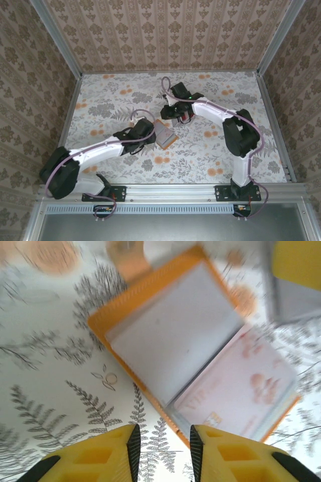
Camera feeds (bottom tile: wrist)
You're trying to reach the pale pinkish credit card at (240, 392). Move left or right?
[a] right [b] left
[a] right

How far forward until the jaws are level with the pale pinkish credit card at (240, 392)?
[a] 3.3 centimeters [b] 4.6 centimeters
[b] 4.6 centimeters

